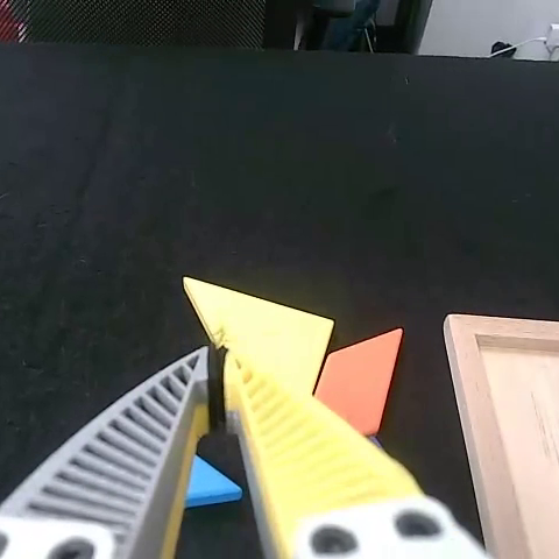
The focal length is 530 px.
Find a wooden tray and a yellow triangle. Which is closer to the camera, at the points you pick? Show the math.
Wooden tray: pixel (466, 395), depth ≈ 19.9 cm
Yellow triangle: pixel (268, 328), depth ≈ 22.0 cm
Comparison: 19.9 < 22.0
Closer to the camera: wooden tray
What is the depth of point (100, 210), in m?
0.27
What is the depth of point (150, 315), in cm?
22.7
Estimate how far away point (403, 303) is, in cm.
23.5
